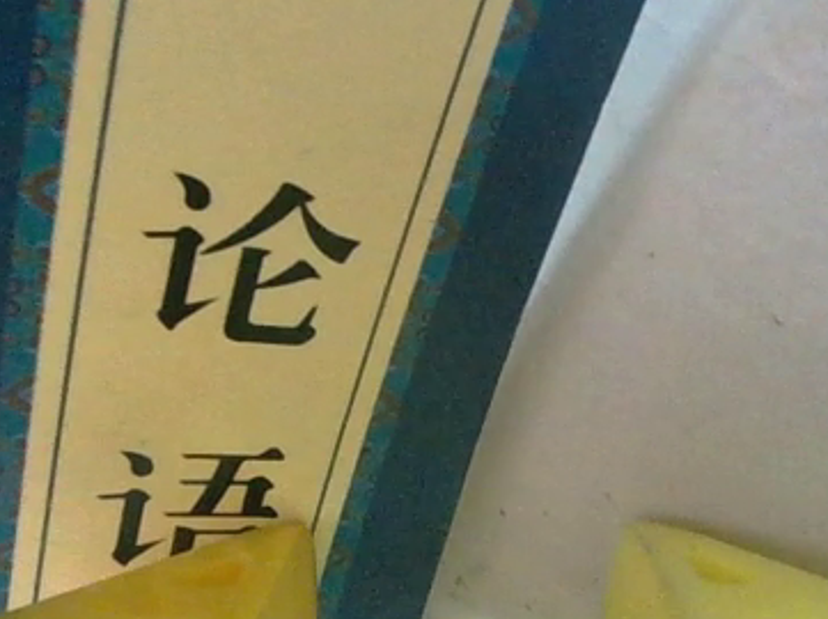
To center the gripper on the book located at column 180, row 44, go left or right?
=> Left.
